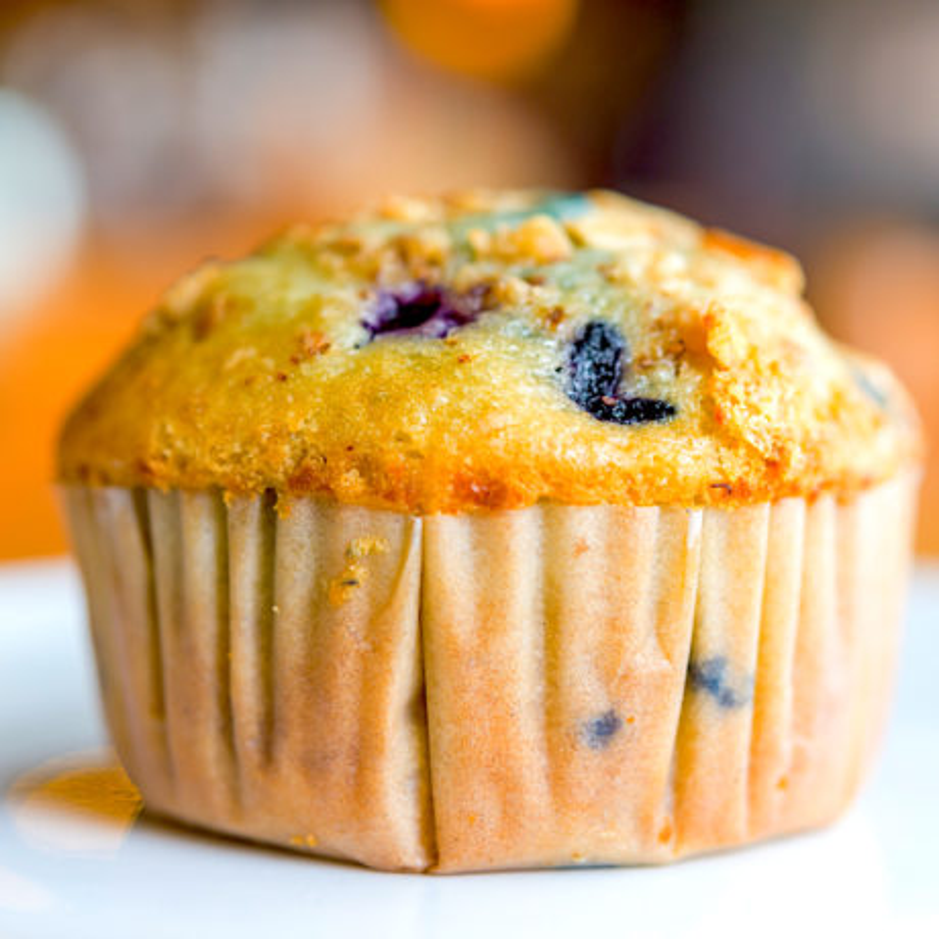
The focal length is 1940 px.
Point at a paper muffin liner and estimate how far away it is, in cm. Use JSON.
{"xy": [495, 670], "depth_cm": 16.7}
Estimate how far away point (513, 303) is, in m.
0.175
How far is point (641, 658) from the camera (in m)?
0.168
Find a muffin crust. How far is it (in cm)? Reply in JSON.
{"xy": [495, 370], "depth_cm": 16.7}
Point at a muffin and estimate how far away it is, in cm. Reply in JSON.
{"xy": [495, 541], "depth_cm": 16.3}
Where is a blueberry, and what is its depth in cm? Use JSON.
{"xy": [421, 311], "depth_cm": 17.8}
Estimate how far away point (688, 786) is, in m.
0.174
